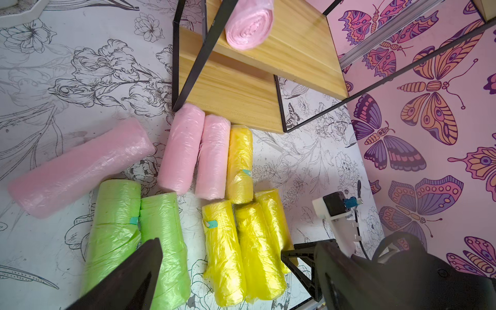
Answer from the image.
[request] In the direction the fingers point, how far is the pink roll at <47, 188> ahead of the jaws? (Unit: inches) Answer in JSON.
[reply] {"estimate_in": 3.4}
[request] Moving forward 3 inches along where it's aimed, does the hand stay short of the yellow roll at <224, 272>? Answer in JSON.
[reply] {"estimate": true}
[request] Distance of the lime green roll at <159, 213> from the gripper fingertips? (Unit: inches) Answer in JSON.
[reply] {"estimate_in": 6.8}
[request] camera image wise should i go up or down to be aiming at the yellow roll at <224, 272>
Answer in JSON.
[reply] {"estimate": "down"}
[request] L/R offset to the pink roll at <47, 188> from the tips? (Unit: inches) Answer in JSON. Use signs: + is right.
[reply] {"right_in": -8.1}
